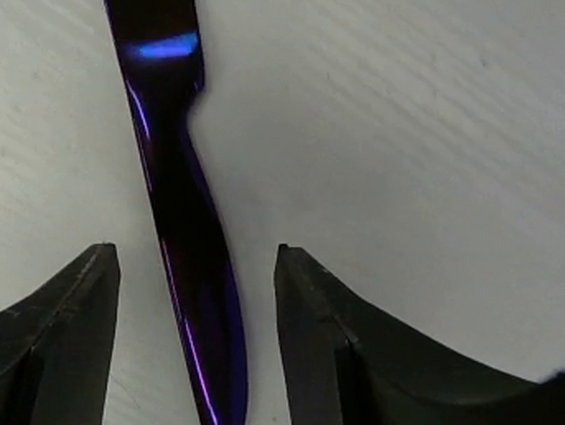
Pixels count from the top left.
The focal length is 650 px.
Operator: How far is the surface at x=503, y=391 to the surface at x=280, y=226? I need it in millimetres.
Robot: approx 94 mm
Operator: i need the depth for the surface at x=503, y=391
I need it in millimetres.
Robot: Its depth is about 72 mm.
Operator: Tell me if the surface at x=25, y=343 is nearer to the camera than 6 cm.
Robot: No.
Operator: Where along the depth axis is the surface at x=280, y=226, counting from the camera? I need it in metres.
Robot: It's roughly 0.162 m from the lens.
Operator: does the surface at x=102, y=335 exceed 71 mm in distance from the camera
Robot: Yes.
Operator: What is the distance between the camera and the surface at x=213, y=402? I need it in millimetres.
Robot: Roughly 176 mm.
